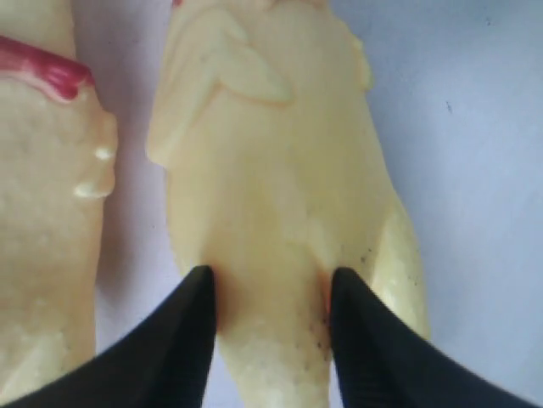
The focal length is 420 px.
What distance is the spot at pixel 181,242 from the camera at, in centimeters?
12
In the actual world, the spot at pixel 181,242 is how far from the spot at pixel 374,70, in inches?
4
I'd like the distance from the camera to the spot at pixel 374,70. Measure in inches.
7
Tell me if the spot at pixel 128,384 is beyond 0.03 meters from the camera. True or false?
True
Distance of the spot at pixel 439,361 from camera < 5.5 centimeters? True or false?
False
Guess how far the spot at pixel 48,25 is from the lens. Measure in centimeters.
13
